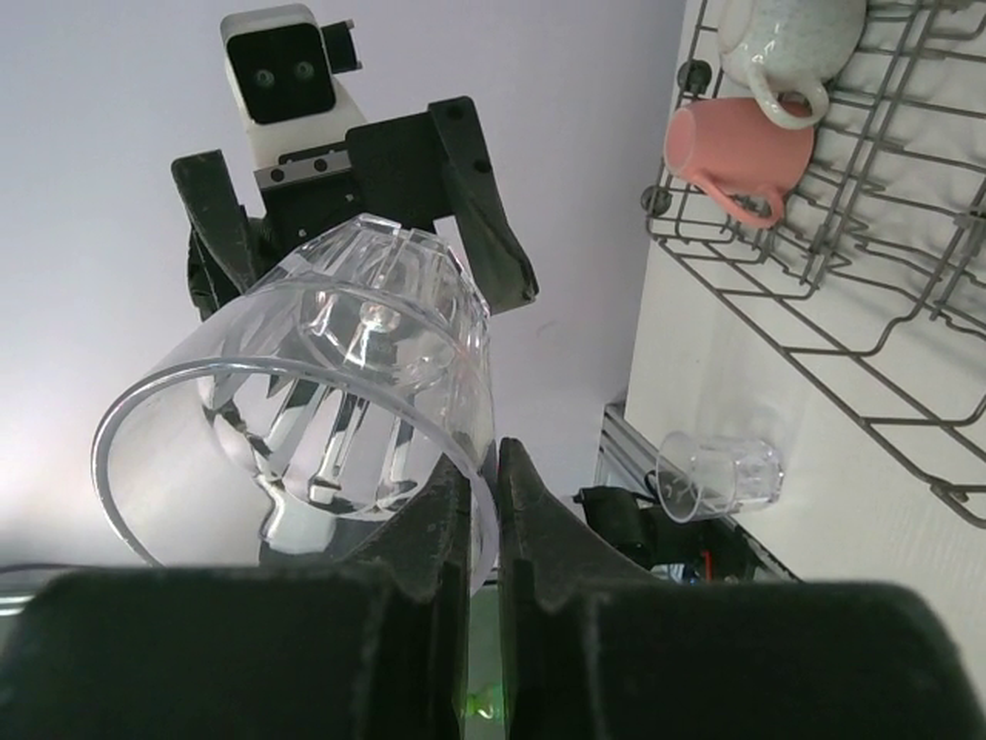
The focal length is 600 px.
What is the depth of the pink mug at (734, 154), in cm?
52.2
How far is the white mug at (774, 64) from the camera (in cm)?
45.2
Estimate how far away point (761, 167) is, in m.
0.512
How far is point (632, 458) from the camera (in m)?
0.863
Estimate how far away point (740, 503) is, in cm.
55.6
